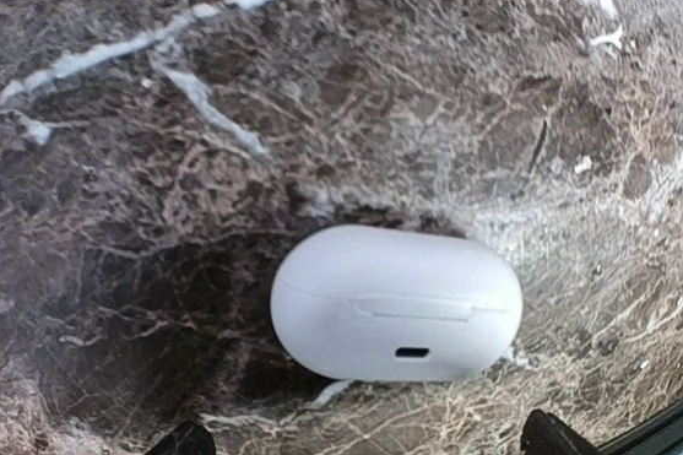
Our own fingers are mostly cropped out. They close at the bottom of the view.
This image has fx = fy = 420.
How far does the arm still need to advance before the fingertips are even with the white egg-shaped plastic charging case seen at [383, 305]? Report lengths in centimeters. Leave out the unit.
1.5
sideways + vertical offset from gripper axis to the white egg-shaped plastic charging case
Report lengths in centimeters. Leave out the unit. Use signs: + is right and down.
(+0.3, -3.2)
